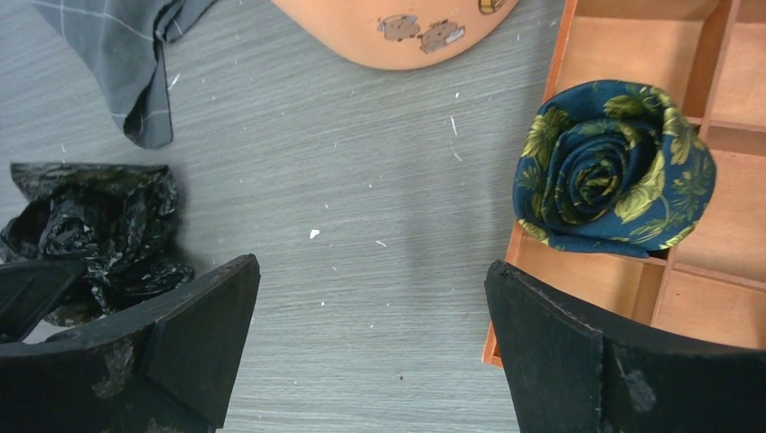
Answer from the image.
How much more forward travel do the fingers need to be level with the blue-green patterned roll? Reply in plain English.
Counting only the direction the gripper points, the blue-green patterned roll is ahead of the jaw tips by 80 millimetres.
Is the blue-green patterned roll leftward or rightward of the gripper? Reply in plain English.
To reach the blue-green patterned roll, the hand has to go right.
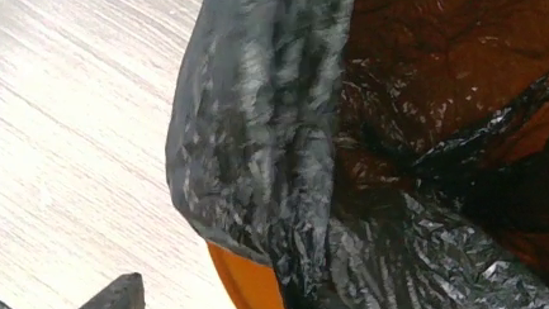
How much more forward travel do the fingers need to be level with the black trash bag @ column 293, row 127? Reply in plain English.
Counting only the direction the gripper points, the black trash bag @ column 293, row 127 is ahead of the jaw tips by 11 millimetres.
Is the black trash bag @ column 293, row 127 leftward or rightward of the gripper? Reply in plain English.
To reach the black trash bag @ column 293, row 127, the hand has to go right.
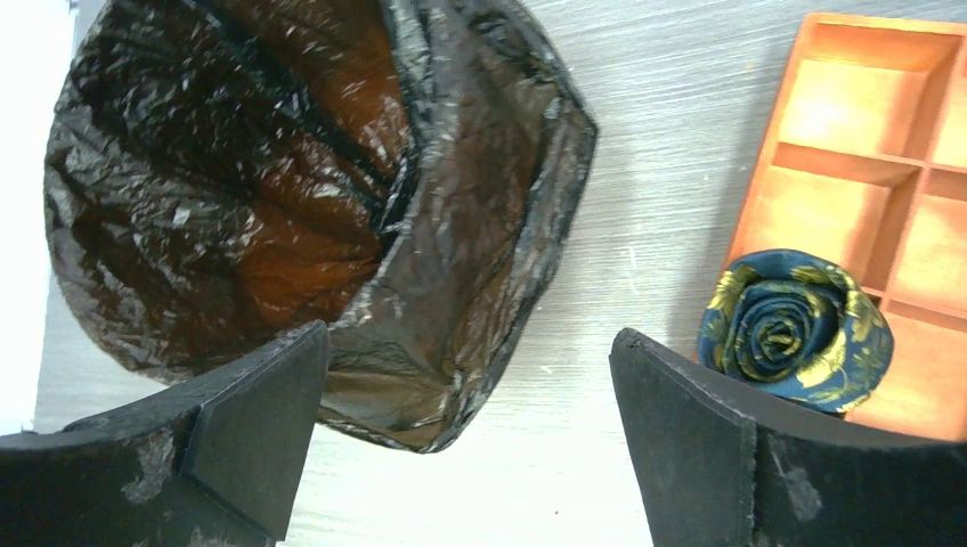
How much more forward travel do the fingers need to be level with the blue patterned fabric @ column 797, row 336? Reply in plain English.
Counting only the direction the gripper points, the blue patterned fabric is ahead of the jaw tips by 82 millimetres.
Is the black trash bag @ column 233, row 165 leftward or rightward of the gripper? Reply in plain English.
To reach the black trash bag, the hand has to go left.
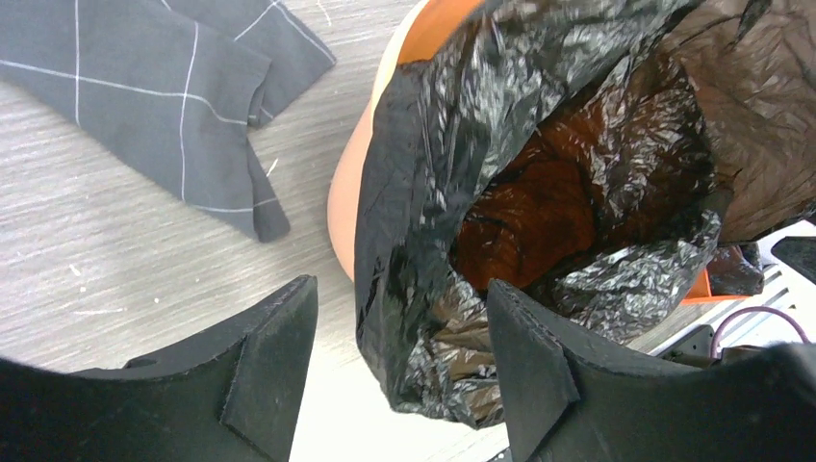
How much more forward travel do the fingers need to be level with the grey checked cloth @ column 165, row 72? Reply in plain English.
Counting only the direction the gripper points, the grey checked cloth is ahead of the jaw tips by 263 millimetres.
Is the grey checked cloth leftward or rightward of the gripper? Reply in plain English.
To reach the grey checked cloth, the hand has to go left.
